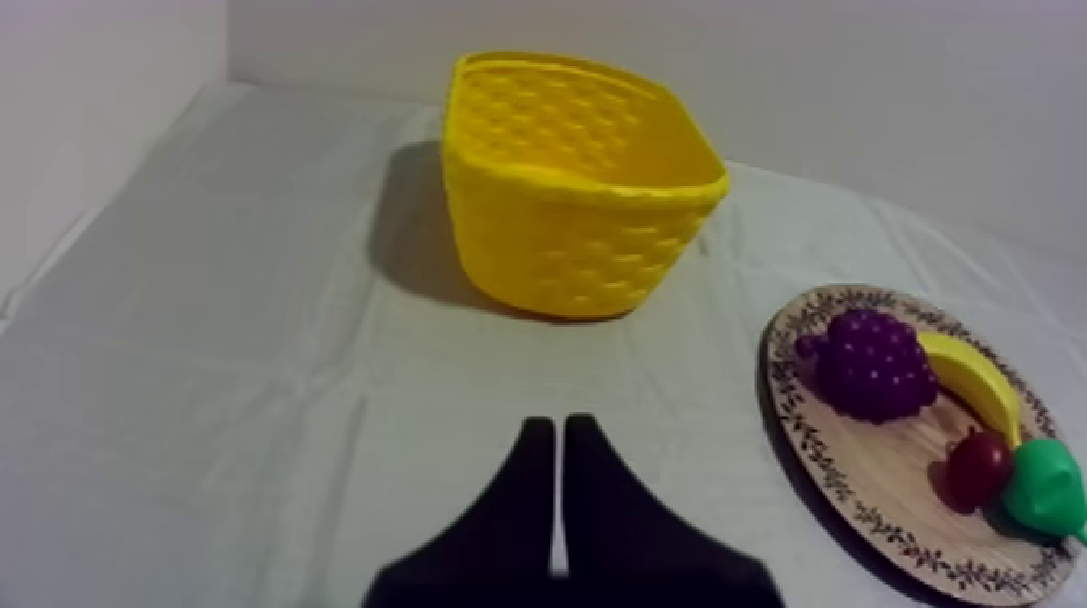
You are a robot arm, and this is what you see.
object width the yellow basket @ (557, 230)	17.2 centimetres.
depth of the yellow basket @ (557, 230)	37.0 centimetres.
